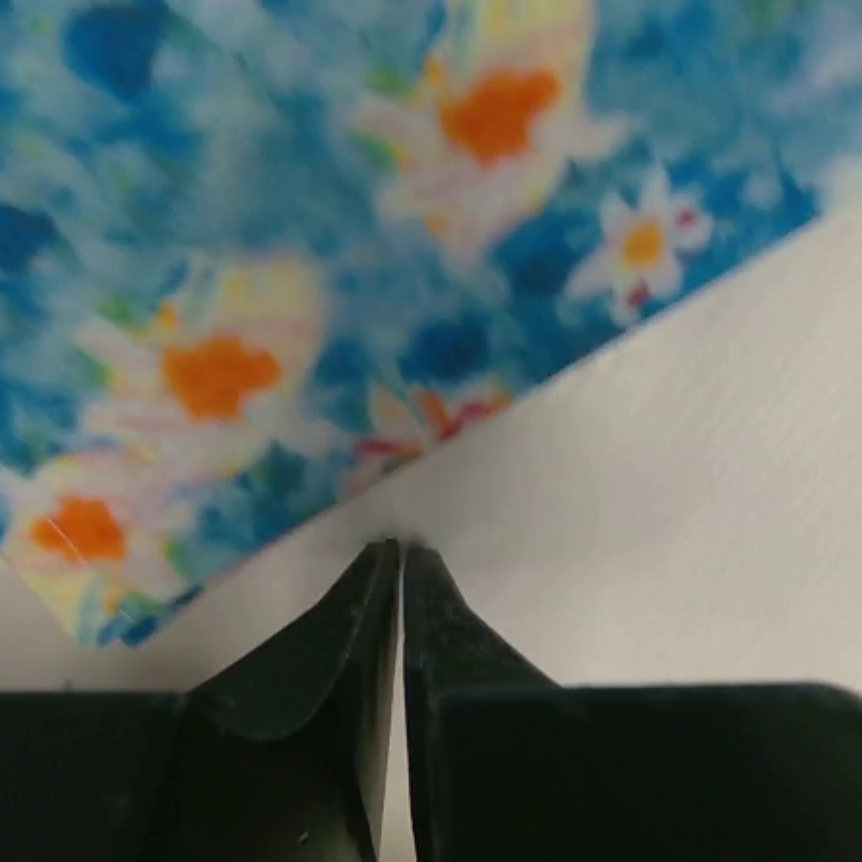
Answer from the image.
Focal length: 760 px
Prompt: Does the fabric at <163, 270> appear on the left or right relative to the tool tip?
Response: Left

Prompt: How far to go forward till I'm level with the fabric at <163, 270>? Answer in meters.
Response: About 0.017 meters

